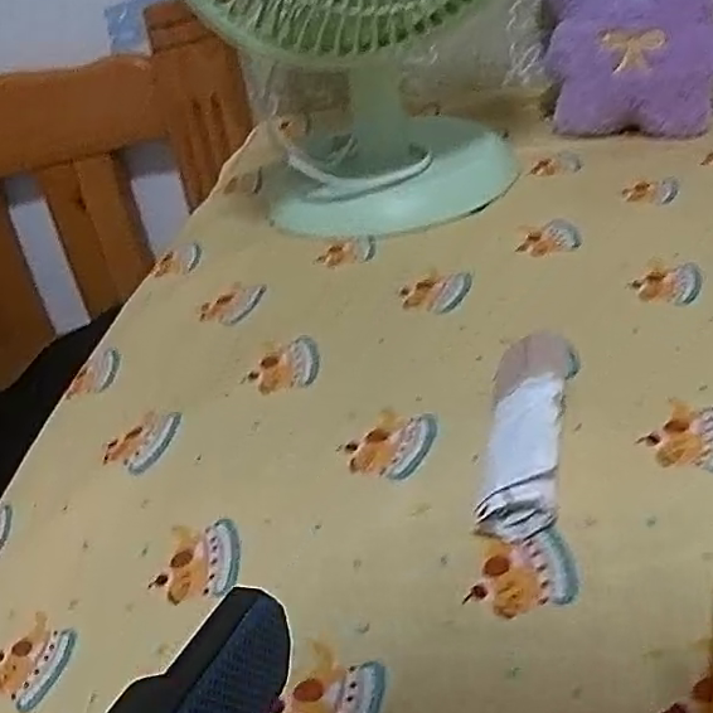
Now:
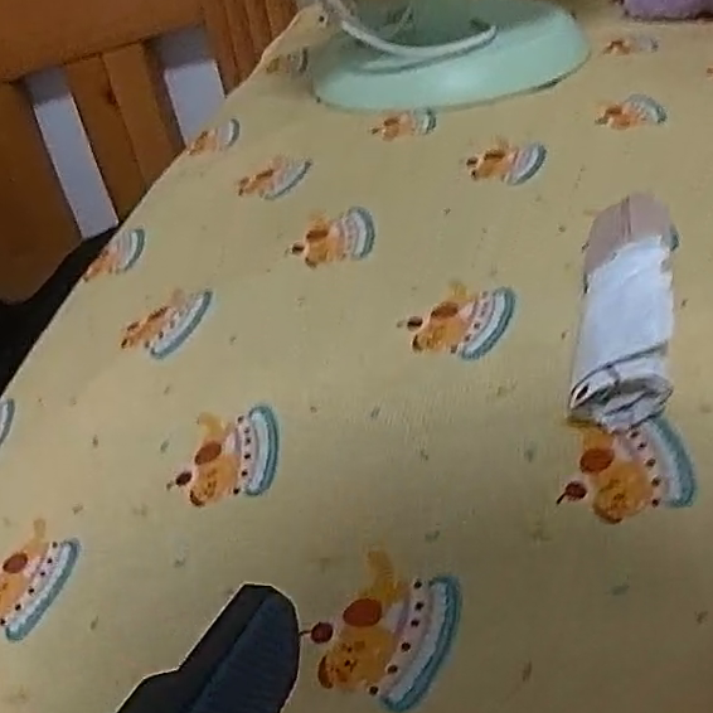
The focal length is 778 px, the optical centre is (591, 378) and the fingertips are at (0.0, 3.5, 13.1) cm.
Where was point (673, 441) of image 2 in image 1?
[561, 549]
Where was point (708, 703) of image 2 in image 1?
out of view
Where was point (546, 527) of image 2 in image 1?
[454, 621]
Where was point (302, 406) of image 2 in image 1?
[258, 519]
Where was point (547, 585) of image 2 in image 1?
[454, 668]
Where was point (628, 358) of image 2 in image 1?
[521, 483]
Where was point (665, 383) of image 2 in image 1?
[552, 503]
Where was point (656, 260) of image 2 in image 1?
[549, 394]
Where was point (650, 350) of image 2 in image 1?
[540, 475]
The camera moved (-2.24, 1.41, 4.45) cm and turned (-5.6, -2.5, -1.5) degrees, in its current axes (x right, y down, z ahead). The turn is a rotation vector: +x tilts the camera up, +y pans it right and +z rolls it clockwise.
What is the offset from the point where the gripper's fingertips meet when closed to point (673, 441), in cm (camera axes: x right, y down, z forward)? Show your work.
Match in image 1: (561, 549)
Lens distortion: small
With the camera's turn undone = (561, 549) rotated by (5.6, 2.5, 1.5) degrees = (592, 470)
Disparity in x = 592 - 673 = -81 px
Pixels from centre = 592 - 591 = 1 px
Depth = (focal length × move right - pixels from centre × move ahead) / disparity = (778 × (-2.24) - 1 × 4.45) / (-81) = (-1742.72 - 4.45) / (-81) = -1747.17 / (-81) = 21.6 cm
Right of the camera = (x - centre x) × depth / focal length = (673 - 591) × 21.6 / 778 = 2.3 cm
Down from the camera = (y - centre y) × depth / focal length = (441 - 378) × 21.6 / 778 = 1.7 cm
Offset = (right, down, depth) - fingertips = (2.3, 1.7, 21.6) - (0.0, 3.5, 13.1) = (2.3, -1.8, 8.5) cm
Between the fingers? no
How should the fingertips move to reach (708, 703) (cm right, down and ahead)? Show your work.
Match in image 1: out of view, so can't triangulate
Depth by eye ≈ 15.6 cm
Right of the camera ≈ 2.5 cm
Down from the camera ≈ 7.0 cm
Offset = (right, down, depth) - fingertips = (2.5, 7.0, 15.6) - (0.0, 3.5, 13.1) = (2.5, 3.5, 2.5) cm
Between the fingers? no
